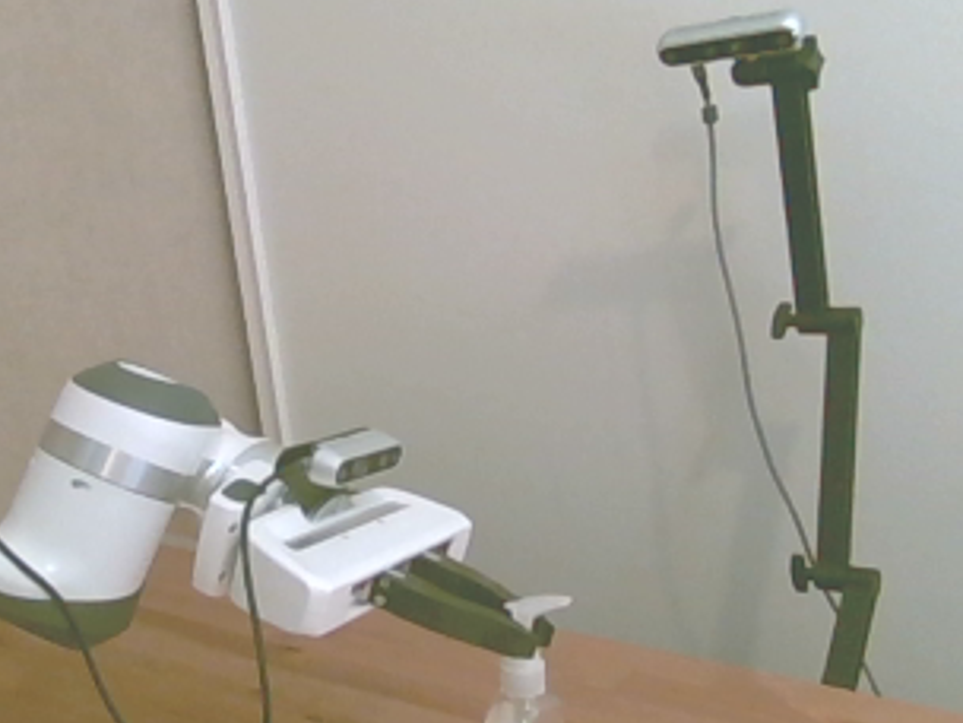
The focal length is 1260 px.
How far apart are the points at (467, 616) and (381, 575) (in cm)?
5.7
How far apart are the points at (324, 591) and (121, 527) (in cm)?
13.4
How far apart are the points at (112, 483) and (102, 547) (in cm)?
3.9
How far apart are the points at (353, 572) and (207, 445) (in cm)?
13.5
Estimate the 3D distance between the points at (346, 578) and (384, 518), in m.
0.107
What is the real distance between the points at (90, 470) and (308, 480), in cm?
14.4
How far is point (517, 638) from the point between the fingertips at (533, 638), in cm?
1.6
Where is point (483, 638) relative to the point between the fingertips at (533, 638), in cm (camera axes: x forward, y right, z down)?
-0.3, -3.1, -0.1
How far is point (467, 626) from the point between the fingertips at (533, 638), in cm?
4.1
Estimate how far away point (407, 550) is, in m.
0.795
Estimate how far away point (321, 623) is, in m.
0.725
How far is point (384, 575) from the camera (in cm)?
76.4
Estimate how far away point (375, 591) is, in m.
0.769
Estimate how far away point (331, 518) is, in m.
0.812
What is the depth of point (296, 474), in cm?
80.8
